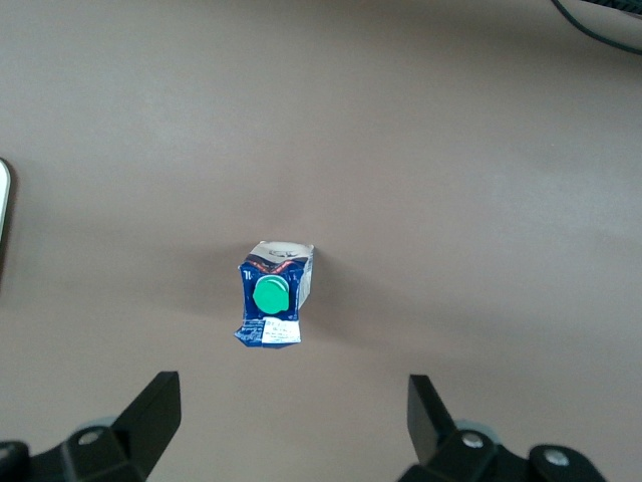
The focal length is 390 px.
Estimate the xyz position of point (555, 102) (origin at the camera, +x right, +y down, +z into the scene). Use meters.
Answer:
(0.311, -0.187, 0.517)

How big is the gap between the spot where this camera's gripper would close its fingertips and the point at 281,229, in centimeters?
38.7

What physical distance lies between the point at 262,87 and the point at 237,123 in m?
0.058

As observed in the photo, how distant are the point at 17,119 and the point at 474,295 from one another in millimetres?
680

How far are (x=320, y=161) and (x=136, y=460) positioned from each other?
17.81 inches

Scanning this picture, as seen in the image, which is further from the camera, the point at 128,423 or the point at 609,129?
the point at 609,129

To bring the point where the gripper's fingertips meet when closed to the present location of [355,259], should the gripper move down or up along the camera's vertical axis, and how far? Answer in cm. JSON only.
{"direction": "up", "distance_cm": 3.6}

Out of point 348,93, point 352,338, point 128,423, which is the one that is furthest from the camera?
point 352,338

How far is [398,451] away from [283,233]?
365 mm

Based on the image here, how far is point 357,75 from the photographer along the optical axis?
0.516m

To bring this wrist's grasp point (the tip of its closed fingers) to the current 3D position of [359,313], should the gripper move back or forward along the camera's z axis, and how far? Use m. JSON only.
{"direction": "forward", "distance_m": 0.388}

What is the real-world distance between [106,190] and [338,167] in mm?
324

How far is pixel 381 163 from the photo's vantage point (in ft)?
1.733

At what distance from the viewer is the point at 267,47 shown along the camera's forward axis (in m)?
0.514

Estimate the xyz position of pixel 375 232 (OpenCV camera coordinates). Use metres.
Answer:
(0.072, -0.014, 0.539)

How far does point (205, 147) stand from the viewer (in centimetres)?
52.9

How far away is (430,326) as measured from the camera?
552mm

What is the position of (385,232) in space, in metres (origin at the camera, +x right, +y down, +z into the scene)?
(0.086, -0.014, 0.539)

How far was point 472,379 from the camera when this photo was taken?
0.559 m

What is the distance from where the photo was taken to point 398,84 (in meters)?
0.517

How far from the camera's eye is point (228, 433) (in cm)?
57.4

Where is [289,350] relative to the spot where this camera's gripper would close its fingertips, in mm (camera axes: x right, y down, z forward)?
(-38, 96, 395)

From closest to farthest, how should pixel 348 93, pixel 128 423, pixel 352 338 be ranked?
pixel 128 423 < pixel 348 93 < pixel 352 338

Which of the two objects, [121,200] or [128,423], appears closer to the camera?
[128,423]

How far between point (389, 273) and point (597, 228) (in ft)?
0.966

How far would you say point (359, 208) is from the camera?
535mm
